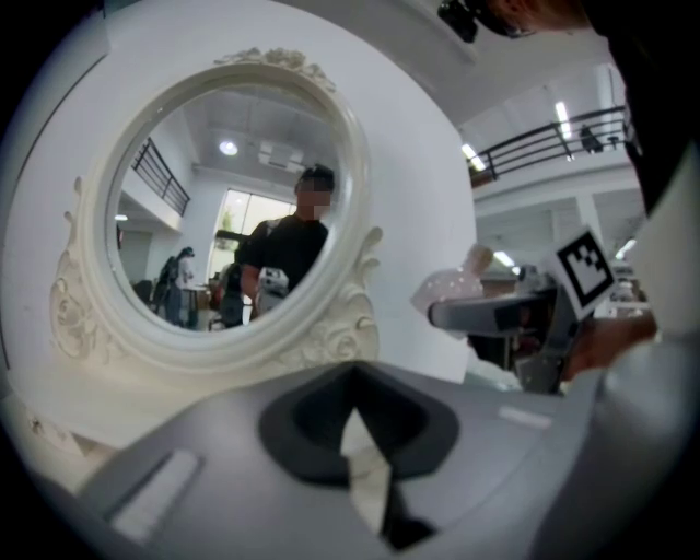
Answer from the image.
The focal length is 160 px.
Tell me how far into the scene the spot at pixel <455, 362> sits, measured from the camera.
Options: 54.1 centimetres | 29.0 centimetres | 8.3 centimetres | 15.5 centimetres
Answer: 54.1 centimetres
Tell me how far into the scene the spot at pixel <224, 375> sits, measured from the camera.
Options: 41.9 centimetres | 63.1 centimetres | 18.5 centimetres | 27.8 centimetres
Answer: 18.5 centimetres
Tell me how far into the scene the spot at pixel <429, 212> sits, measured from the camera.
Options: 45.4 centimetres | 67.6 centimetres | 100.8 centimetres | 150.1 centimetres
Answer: 45.4 centimetres
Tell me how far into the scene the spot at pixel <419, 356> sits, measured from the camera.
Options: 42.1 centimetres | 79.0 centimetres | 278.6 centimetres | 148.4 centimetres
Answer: 42.1 centimetres
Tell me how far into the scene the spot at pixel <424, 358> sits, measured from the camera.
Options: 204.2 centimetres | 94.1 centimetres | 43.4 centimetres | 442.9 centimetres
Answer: 43.4 centimetres
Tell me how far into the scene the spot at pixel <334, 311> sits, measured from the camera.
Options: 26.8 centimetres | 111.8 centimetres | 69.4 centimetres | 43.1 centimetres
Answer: 26.8 centimetres
